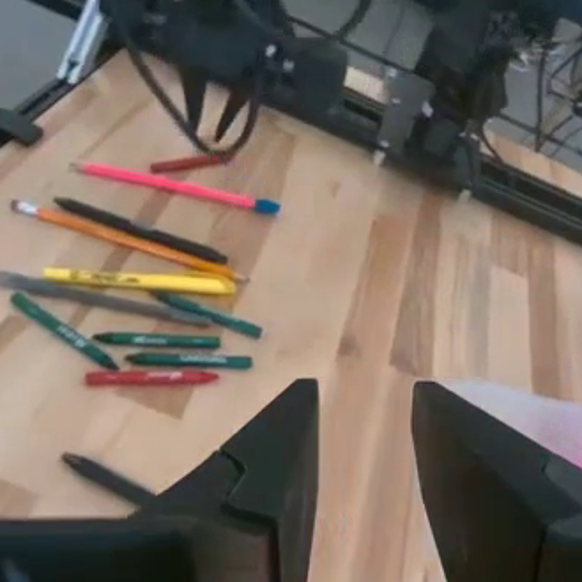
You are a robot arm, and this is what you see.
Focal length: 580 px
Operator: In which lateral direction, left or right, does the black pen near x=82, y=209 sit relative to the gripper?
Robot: left
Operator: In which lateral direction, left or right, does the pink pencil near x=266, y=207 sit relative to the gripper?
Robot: left
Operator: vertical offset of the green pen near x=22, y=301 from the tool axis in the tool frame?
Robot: 0.079 m down
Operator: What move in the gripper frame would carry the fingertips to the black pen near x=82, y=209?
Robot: 0.194 m left / 0.034 m down / 0.352 m forward
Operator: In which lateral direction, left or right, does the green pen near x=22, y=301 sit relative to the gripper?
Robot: left
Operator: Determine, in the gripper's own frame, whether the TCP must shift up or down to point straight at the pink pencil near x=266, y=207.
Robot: down
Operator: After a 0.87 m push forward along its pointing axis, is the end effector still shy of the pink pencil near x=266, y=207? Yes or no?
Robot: no
